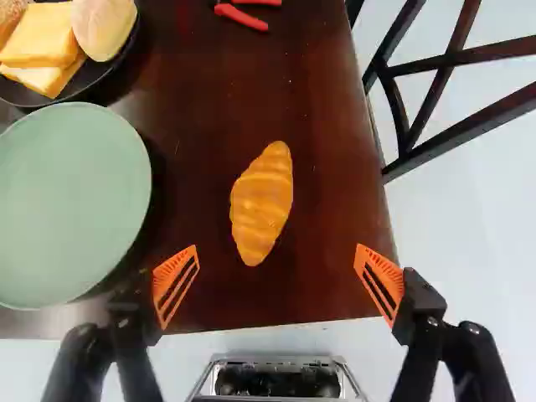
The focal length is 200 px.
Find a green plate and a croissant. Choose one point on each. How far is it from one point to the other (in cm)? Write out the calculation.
Green plate: pixel (66, 202), depth ≈ 23.1 cm
Croissant: pixel (260, 203), depth ≈ 19.7 cm
Difference in the image plane ≈ 23.5 cm
Depth difference = 23.1 − 19.7 = 3.4 cm
Straight-line distance = √(difference in the image plane² + depth difference²) = √(23.5² + 3.4²) = 23.7 cm
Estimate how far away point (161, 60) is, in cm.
28.8
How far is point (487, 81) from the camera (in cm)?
109.5
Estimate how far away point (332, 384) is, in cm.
76.3
